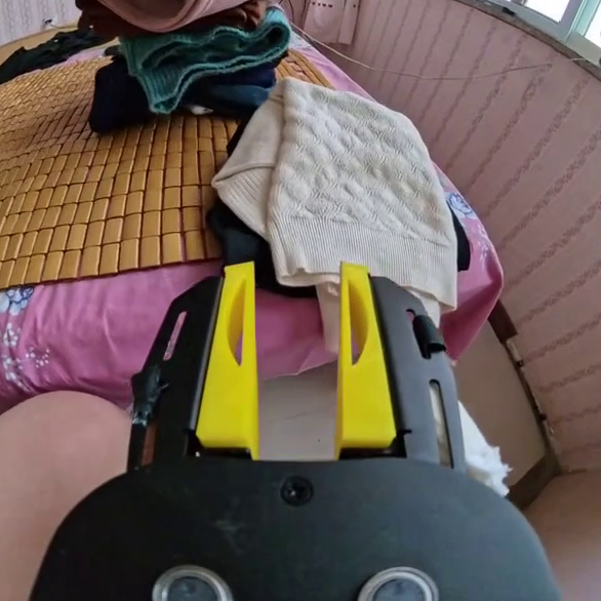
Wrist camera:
I need to know: is the surface at (401, 339) nearer the camera than the surface at (270, 80) is?
yes

distance from camera to the surface at (110, 281), in centimeters? Round it.
30

I'm checking: the surface at (514, 227) further than 59 centimeters from the camera?
yes

How much distance separates the camera from the surface at (101, 246), in centimeters? Round it.
32

